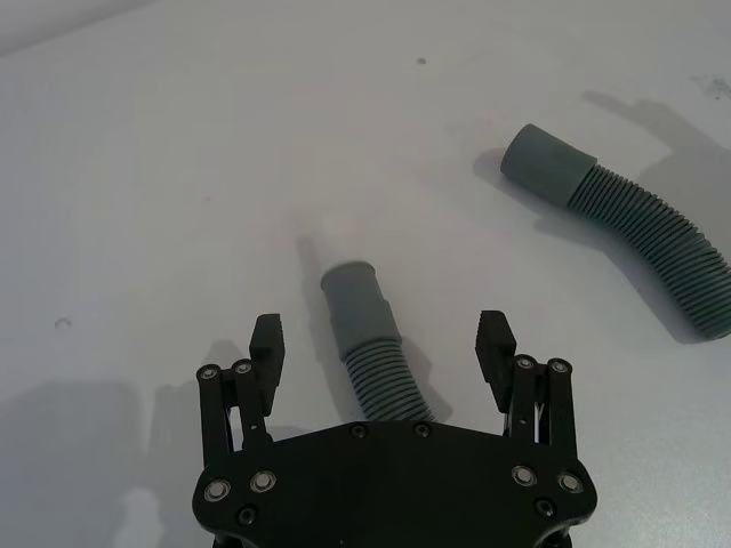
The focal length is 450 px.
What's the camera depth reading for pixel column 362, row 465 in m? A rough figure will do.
0.11 m
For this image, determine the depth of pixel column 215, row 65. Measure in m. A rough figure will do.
0.26 m
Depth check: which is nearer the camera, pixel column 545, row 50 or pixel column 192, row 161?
pixel column 192, row 161
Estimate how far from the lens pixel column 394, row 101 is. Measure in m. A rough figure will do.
0.26 m
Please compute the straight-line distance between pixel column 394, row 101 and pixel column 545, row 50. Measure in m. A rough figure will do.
0.12 m
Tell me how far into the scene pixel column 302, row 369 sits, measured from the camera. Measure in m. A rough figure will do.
0.19 m
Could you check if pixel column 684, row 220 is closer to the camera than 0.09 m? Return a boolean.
false
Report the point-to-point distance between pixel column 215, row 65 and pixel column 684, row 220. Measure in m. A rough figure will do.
0.26 m
